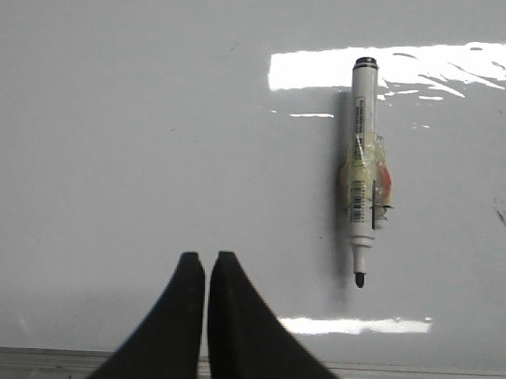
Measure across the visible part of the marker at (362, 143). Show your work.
Actual size ~ 13.2 cm
Edges: (362, 58), (362, 286)
Size in pixels = 286 - 58 = 228 px
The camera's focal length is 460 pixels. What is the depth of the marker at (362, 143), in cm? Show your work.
Distance from the camera = focal length * actual size / size in pixels = 460 * 13.2 / 228 = 26.6 cm
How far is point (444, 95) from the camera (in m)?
0.298
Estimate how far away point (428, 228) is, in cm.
27.4
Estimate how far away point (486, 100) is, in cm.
29.6
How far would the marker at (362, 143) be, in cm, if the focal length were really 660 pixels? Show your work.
Distance from the camera = focal length * actual size / size in pixels = 660 * 13.2 / 228 = 38.2 cm
